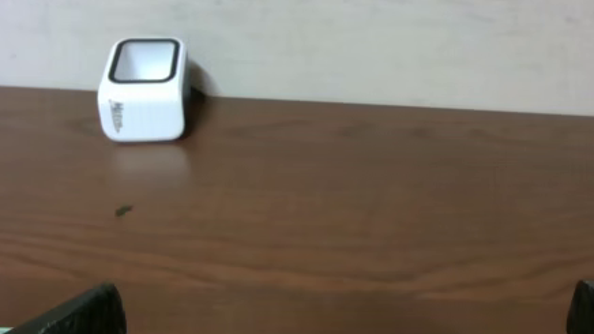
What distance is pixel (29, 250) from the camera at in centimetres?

I'd estimate 36.3 centimetres.

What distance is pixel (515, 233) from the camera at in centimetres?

I'd estimate 37.0 centimetres.

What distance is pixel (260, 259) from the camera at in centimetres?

I'd estimate 35.0 centimetres.

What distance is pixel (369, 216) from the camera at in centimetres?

I'd estimate 39.3 centimetres.

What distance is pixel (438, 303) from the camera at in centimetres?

I'd estimate 30.8 centimetres.

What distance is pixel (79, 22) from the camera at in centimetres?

I'd estimate 58.5 centimetres.

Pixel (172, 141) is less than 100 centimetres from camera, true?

Yes.

